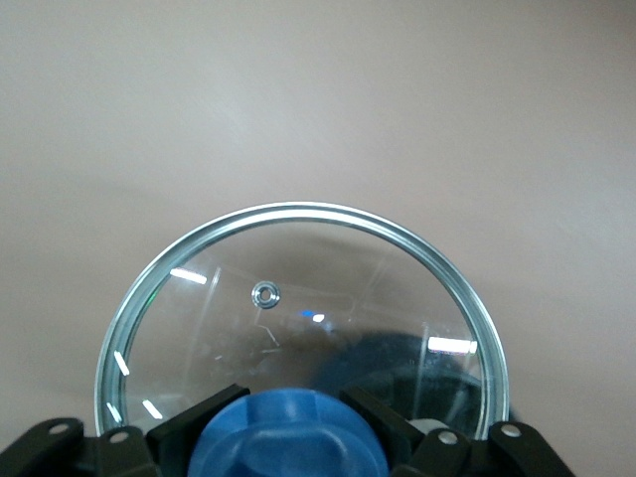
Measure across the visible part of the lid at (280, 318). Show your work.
Real span: about 16.7 cm
Edges: (114, 316), (491, 321)
Span in pixels = sqrt((491 - 114)^2 + (321 - 316)^2) = 377 px
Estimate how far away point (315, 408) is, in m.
0.121
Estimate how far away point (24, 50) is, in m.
0.281
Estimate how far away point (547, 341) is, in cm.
34.2
